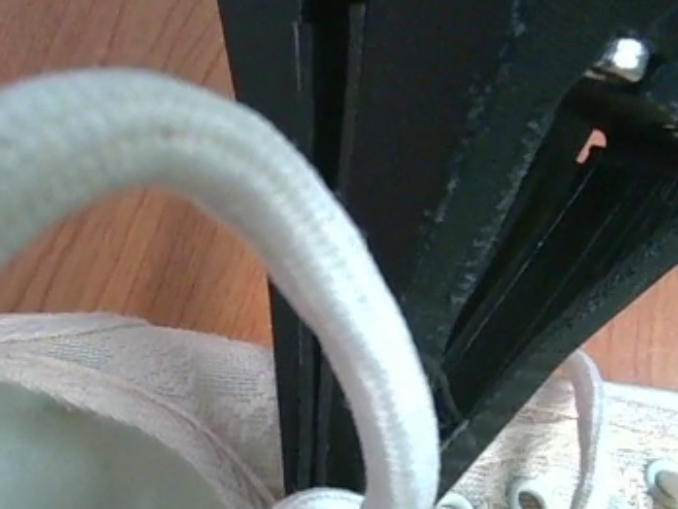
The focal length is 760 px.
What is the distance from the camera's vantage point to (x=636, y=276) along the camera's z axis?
98mm

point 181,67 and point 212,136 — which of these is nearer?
point 212,136

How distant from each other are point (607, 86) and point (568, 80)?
12mm

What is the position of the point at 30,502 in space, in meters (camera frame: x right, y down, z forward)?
(-0.051, 0.041, 0.119)

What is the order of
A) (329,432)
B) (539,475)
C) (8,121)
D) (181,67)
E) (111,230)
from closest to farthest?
(8,121)
(329,432)
(539,475)
(111,230)
(181,67)

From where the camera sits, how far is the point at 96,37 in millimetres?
232

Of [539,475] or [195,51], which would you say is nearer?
[539,475]

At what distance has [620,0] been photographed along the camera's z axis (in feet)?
0.21

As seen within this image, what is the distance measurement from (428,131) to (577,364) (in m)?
0.09

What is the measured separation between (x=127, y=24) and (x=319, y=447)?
18.0 cm

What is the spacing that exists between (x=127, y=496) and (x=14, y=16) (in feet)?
0.57

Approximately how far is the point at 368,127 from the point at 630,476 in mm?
96

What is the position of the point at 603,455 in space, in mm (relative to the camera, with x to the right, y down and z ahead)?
(45, 35, 133)

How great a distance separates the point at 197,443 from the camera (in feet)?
0.38

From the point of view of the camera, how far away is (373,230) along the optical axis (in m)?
0.08

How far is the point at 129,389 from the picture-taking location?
0.12 metres

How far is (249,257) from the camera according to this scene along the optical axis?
20.6cm

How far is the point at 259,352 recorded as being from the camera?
134mm

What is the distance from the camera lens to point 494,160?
0.07m

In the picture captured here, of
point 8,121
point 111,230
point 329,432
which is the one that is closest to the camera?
point 8,121

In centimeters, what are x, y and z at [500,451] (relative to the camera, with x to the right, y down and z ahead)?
(2.7, 3.4, 13.1)

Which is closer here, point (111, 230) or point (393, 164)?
point (393, 164)
